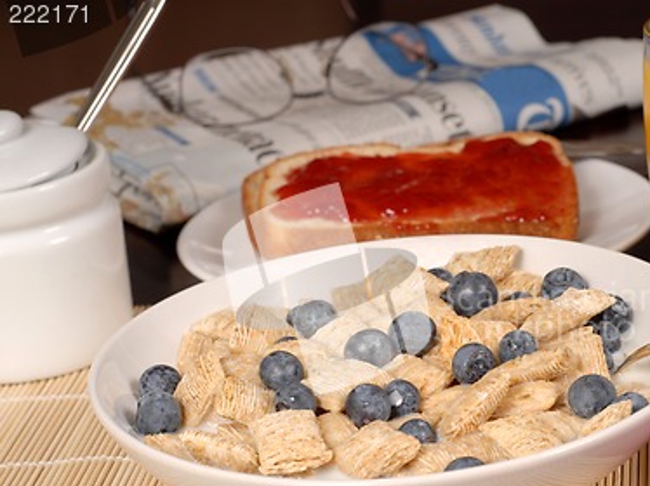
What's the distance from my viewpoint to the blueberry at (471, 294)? 70.7 centimeters
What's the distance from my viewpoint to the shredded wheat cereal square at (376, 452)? 60.2 centimeters
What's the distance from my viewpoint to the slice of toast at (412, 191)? 89.6 centimeters
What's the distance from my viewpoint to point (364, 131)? 106.5 centimeters
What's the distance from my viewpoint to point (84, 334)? 80.0 centimeters
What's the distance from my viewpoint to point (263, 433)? 61.7 centimeters
